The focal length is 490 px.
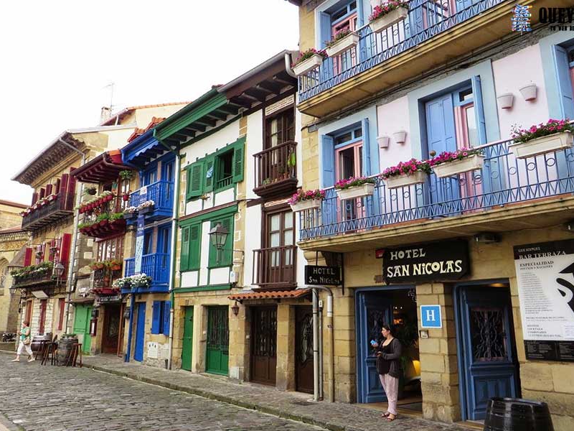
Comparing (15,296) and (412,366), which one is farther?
(15,296)

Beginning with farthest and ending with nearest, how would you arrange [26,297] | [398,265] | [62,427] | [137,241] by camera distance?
[26,297] → [137,241] → [398,265] → [62,427]

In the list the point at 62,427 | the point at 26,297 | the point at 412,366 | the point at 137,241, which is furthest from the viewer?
the point at 26,297

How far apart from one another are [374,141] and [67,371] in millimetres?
12706

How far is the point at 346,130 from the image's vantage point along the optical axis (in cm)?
1183

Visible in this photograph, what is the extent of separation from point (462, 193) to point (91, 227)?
18305mm

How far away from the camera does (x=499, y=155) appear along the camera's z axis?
7922mm

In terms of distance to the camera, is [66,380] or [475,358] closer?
[475,358]

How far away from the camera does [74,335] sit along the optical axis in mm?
19803

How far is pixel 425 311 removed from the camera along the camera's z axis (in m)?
9.55

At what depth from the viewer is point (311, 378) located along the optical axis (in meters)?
12.2

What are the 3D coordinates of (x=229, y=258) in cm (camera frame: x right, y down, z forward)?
(-181, 133, 1530)

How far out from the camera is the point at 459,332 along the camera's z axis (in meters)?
9.23

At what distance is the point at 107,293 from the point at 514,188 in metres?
17.5

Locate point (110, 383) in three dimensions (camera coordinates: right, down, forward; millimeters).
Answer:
(-4926, 4685, 13531)

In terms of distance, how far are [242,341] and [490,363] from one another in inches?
281

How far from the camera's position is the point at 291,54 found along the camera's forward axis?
1324 centimetres

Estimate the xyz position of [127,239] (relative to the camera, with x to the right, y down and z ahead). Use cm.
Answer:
(-695, 105, 2118)

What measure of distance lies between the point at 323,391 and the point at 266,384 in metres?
2.66

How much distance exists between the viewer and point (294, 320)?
42.5ft

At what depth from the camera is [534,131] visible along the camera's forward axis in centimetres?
707

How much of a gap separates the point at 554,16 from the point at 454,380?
6.30m

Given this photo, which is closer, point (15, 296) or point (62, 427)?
point (62, 427)
